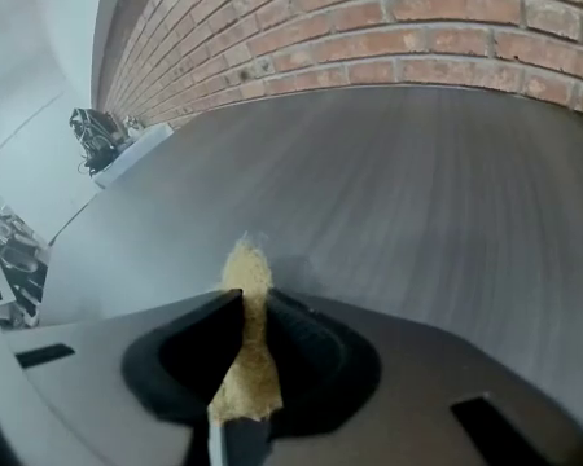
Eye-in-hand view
The spot at pixel column 176, row 55 sits deeper in the scene than the spot at pixel column 297, row 31, by 17 cm.
Looking through the camera, the spot at pixel column 430, row 180 is about 18 cm away.
The spot at pixel column 145, row 96 sits 83 cm from the camera.
